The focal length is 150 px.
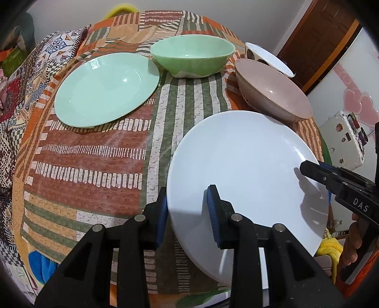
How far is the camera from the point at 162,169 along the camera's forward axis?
14.7 centimetres

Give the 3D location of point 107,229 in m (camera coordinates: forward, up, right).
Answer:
(0.067, -0.044, -0.048)

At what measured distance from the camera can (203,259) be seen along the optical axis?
84mm

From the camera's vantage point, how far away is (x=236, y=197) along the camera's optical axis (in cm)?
12.8

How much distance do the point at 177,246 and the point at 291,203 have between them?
0.437 feet

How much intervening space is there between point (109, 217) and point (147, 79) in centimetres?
20.0

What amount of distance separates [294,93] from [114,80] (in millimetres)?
328

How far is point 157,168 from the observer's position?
14.8cm

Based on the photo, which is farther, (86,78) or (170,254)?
(86,78)

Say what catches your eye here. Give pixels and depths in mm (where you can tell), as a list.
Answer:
- green bowl [192,57]
- mint plate [106,87]: 189 mm
- wooden door [327,40]
- large white plate [249,161]: 148 mm
- patchwork cloth [90,161]: 140 mm

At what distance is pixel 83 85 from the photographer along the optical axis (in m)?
0.18

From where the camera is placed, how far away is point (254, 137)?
0.523 feet

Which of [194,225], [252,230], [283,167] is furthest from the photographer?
[283,167]

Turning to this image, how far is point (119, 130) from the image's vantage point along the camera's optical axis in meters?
0.16

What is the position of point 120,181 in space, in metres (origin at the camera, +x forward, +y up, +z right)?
(0.139, -0.030, -0.073)

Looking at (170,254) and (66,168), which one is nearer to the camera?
(170,254)

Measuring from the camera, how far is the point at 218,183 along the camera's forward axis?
12.9 centimetres

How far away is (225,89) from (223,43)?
10.3cm
